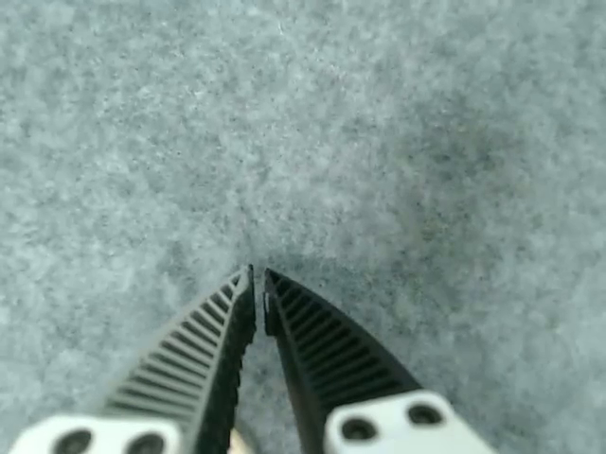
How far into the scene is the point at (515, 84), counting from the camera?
That's 0.139 meters.

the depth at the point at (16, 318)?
Roughly 0.121 meters from the viewpoint.

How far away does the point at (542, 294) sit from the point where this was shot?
Somewhere near 0.142 meters.

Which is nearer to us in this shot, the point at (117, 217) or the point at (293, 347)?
The closer one is the point at (293, 347).

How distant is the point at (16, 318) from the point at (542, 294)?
It comes to 0.162 meters.

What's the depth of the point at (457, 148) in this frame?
It's about 0.137 meters away.

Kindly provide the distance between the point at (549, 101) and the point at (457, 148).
I'd say 0.036 meters.

